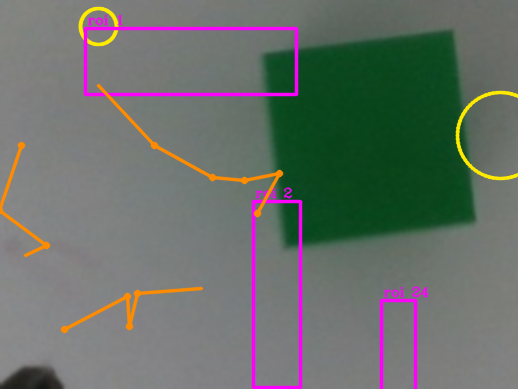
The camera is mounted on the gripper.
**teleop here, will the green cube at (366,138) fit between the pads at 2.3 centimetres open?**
no

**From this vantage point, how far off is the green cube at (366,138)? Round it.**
It's 24 centimetres away.

